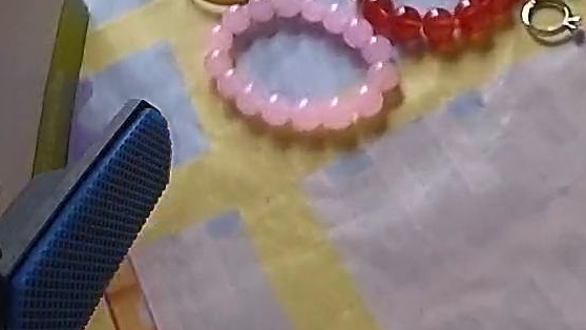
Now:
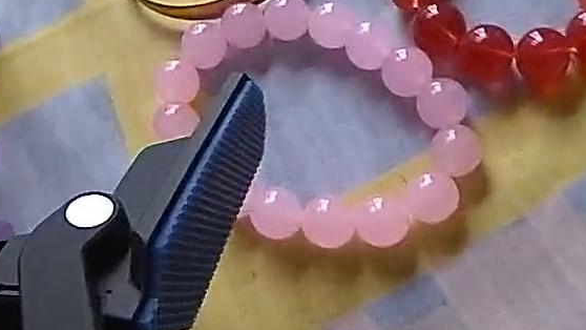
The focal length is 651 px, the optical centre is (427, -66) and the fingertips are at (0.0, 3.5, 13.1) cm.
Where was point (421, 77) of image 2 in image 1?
[365, 36]
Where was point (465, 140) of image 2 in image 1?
[388, 70]
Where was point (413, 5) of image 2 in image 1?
out of view
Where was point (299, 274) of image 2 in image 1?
[287, 147]
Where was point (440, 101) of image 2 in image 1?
[375, 49]
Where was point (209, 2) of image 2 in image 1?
out of view
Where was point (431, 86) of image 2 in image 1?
[370, 41]
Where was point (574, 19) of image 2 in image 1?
[459, 4]
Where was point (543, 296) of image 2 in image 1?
[431, 163]
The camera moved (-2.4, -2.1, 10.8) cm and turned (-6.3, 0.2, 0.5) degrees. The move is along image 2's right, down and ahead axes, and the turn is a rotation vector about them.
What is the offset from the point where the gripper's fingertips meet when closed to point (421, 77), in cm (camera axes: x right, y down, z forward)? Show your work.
Same point in image 1: (365, 36)
Lens distortion: small
With the camera's turn undone = (365, 36) rotated by (6.3, -0.2, -0.5) degrees = (364, -36)
Disparity in y = -36 - 77 = -113 px
Pixels from centre = -36 - (-66) = 30 px
Depth = (focal length · move down - pixels from centre · move ahead) / disparity = (651 · (-2.1) - 30 · 10.8) / (-113) = (-1367.1 - 324) / (-113) = -1691.1 / (-113) = 15.0 cm
Right of the camera = (x - centre x) · depth / focal length = (421 - 427) · 15.0 / 651 = -0.1 cm
Down from the camera = (y - centre y) · depth / focal length = (77 - (-66)) · 15.0 / 651 = 3.3 cm
From the fingertips = (right, down, depth) - fingertips = (-0.1, 3.3, 15.0) - (0.0, 3.5, 13.1) = (-0.1, -0.2, 1.9) cm
Between the fingers? no
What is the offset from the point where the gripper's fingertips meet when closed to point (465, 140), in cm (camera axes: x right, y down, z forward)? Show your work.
Same point in image 1: (388, 70)
Lens distortion: small
With the camera's turn undone = (388, 70) rotated by (6.3, -0.2, -0.5) degrees = (387, -3)
Disparity in y = -3 - 140 = -143 px
Pixels from centre = -3 - (-66) = 63 px
Depth = (focal length · move down - pixels from centre · move ahead) / disparity = (651 · (-2.1) - 63 · 10.8) / (-143) = (-1367.1 - 680.4) / (-143) = -2047.5 / (-143) = 14.3 cm
Right of the camera ≈ 0.9 cm
Down from the camera ≈ 4.7 cm
From the fingertips = (right, down, depth) - fingertips = (0.9, 4.7, 14.3) - (0.0, 3.5, 13.1) = (0.9, 1.2, 1.2) cm
Between the fingers? maybe
